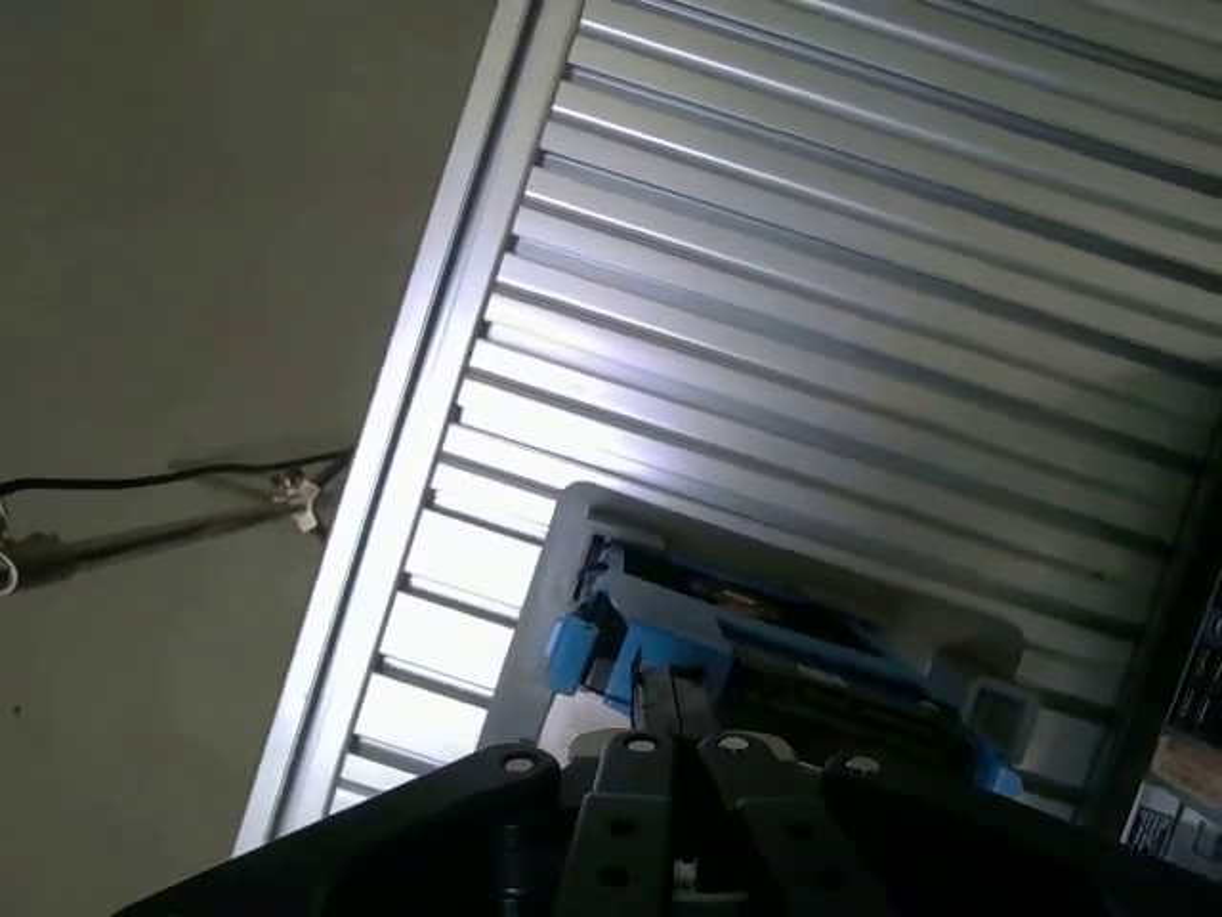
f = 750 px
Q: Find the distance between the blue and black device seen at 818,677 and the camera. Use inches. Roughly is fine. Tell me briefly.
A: Close to 7 in.
